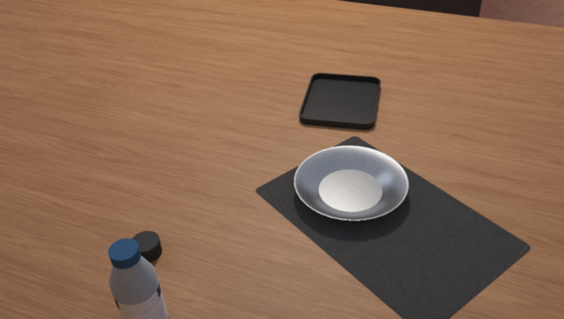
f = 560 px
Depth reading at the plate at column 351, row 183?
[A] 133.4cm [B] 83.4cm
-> [B]
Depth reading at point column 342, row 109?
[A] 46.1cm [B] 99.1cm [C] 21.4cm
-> [B]
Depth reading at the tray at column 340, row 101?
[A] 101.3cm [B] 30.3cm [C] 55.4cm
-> [A]
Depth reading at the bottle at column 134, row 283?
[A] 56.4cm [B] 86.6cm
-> [A]
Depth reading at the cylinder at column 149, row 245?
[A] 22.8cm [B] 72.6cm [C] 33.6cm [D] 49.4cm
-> [B]
